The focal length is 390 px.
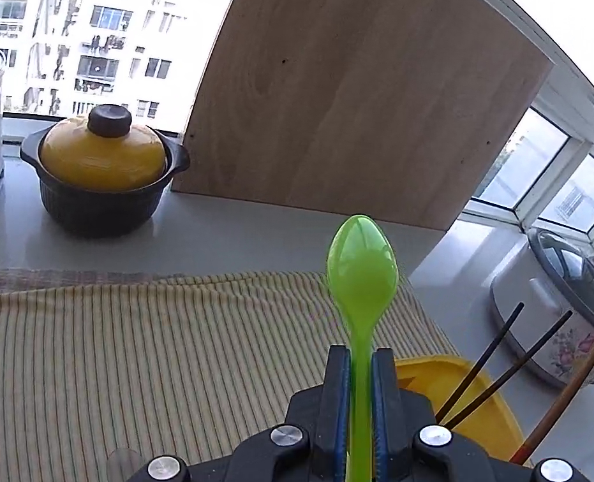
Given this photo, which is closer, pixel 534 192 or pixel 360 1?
pixel 360 1

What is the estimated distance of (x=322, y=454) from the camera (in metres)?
0.072

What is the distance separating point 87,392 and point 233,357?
14.2 centimetres

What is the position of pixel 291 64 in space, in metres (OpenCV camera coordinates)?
(-0.013, -0.217, 0.452)

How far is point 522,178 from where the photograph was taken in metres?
0.966

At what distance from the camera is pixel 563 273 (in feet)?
1.610

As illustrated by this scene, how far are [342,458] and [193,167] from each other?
0.478 metres

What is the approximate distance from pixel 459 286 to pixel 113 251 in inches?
21.11

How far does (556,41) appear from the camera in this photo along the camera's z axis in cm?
65.1

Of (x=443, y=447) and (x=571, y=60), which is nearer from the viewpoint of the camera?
(x=443, y=447)

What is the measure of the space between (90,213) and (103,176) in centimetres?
4.2

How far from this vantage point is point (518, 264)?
544mm

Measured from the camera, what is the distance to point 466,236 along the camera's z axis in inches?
31.76

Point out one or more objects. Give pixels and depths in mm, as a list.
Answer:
- striped cloth (37,367): 262 mm

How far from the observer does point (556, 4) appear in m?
0.581

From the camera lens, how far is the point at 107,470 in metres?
0.229

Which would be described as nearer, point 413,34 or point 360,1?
point 360,1

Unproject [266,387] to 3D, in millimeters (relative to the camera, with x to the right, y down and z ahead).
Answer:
(-31, 133, 343)
